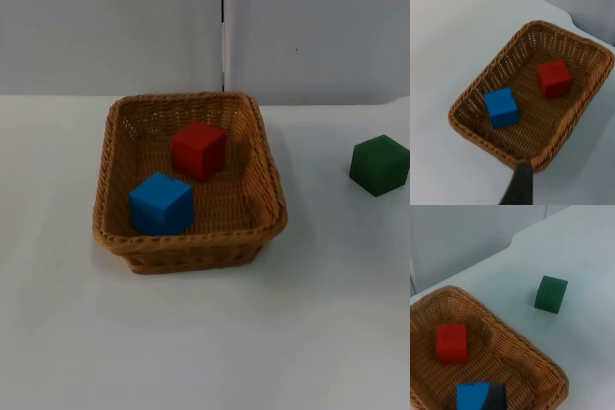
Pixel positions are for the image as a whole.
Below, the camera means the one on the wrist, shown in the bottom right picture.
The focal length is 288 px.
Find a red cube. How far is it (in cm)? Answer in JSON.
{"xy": [451, 342], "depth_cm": 46.6}
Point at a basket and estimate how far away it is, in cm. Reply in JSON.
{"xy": [523, 339], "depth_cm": 46.8}
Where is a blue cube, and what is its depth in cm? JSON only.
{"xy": [469, 403], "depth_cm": 40.4}
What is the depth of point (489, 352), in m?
0.515
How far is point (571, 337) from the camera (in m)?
0.548
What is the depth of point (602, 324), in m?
0.566
